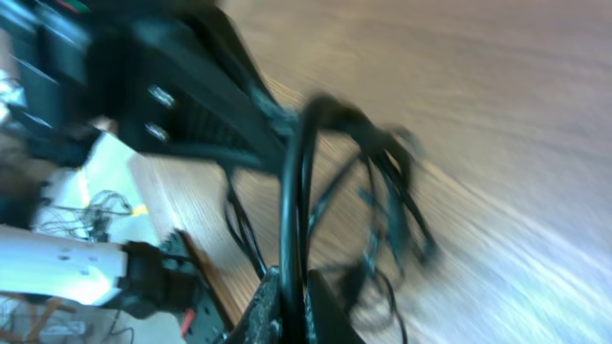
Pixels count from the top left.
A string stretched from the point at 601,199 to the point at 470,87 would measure 20.9 cm.
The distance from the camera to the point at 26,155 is 316.3 cm.
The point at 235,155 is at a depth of 14.9 cm.
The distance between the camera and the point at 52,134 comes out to 12.9 cm.
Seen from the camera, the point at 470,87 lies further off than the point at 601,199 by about 13.1 cm.
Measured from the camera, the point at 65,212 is 281.2 cm away.
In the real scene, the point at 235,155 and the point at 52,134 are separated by 7.6 cm, point to point.
